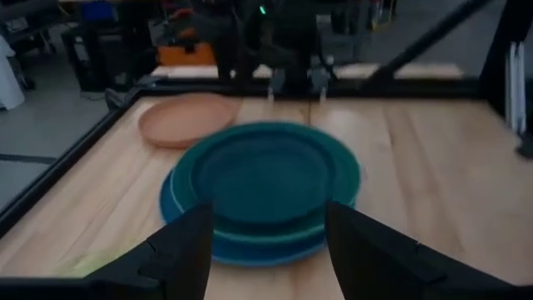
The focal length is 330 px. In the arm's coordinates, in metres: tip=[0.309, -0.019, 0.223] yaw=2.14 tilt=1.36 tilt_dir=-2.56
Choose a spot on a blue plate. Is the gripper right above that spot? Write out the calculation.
Blue plate: at (233, 254)
Going straight down, the gripper lands: below the picture
Gap right in the picture ~ -0.036 m
Gap up in the picture ~ 0.172 m
Picture right, in the arm's axes = (cos(yaw), sin(yaw)) = (cos(2.14), sin(2.14)) = (-0.539, 0.842)
Picture up, in the arm's axes = (-sin(yaw), cos(yaw)) = (-0.842, -0.539)
Move = gap right * picture right + gap up * picture up = -0.036 * (-0.539, 0.842) + 0.172 * (-0.842, -0.539) = (-0.125, -0.123) m
Goal = tip + move = (0.309, -0.019) + (-0.125, -0.123) = (0.184, -0.142) m
Distance to move = sqrt((-0.125)**2 + (-0.123)**2) = 0.175 m
Lined up (within 0.02 m)? 0.175 >= 0.02, so no
